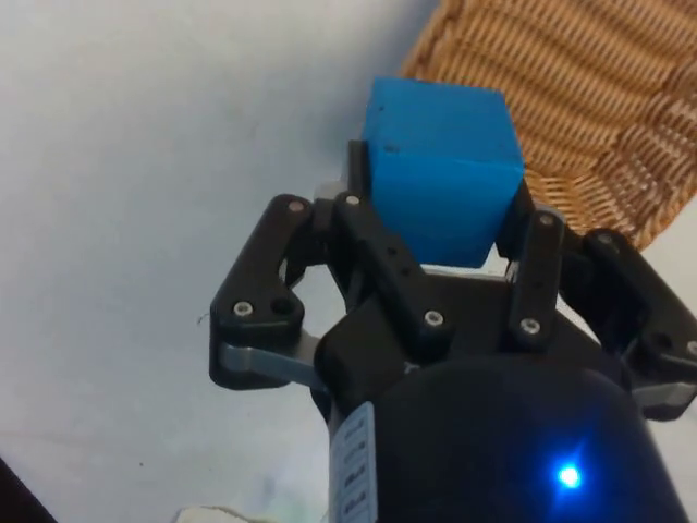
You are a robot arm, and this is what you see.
closer to viewer the point at 127,428 vs the point at 203,38 ... the point at 203,38
the point at 117,169 distance to camera ... 16.7 inches
the point at 100,493 depth from viewpoint ... 26.7 inches
less depth (the point at 127,286 vs the point at 49,41) ... the point at 49,41
the point at 49,41–the point at 203,38 distance ... 3.3 inches
distance camera to the point at 313,57 ... 15.0 inches
